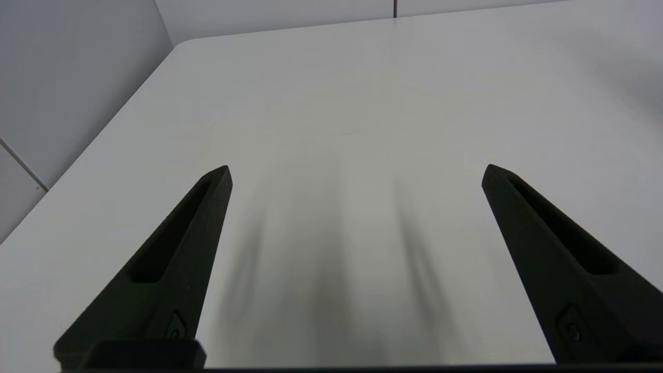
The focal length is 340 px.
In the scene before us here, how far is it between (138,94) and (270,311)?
38.2 centimetres

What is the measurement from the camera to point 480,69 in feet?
1.317

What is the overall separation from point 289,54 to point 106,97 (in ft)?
0.799

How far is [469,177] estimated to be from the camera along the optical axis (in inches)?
10.34

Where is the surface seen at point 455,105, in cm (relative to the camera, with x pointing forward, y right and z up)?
(34.6, 12.3, 8.9)

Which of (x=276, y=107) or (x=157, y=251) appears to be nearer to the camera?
(x=157, y=251)

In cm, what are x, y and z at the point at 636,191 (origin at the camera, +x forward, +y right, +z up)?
(23.7, 21.5, -0.1)

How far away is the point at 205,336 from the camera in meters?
0.187

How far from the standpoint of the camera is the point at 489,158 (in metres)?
0.278

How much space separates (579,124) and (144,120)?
1.473 feet

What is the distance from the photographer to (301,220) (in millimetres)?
245

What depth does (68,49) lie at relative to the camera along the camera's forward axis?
338 millimetres

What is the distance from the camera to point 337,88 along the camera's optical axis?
0.395 metres

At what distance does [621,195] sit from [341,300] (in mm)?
213

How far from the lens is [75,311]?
8.07 inches

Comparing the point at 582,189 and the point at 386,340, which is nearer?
the point at 386,340

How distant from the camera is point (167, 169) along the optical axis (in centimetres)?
30.7

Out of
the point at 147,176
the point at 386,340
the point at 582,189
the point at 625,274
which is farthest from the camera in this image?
the point at 147,176

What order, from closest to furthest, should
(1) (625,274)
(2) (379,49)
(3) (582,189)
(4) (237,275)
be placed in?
1. (1) (625,274)
2. (4) (237,275)
3. (3) (582,189)
4. (2) (379,49)

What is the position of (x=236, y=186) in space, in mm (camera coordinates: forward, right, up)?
(280, -84, 4)

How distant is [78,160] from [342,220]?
0.920ft

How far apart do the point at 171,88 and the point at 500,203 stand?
1.475ft

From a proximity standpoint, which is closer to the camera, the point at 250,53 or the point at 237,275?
the point at 237,275
